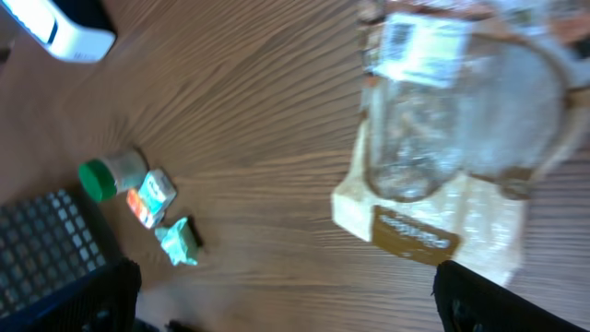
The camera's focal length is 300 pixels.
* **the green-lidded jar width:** 62 mm
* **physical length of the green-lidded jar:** 103 mm
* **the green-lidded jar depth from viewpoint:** 470 mm
